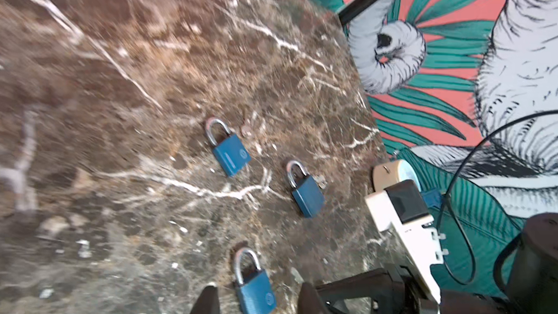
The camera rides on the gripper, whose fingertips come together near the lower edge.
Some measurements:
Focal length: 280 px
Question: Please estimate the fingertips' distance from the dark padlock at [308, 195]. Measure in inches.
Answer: 11.3 inches

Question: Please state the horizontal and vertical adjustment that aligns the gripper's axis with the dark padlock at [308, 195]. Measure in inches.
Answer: right 3.0 inches, down 5.6 inches

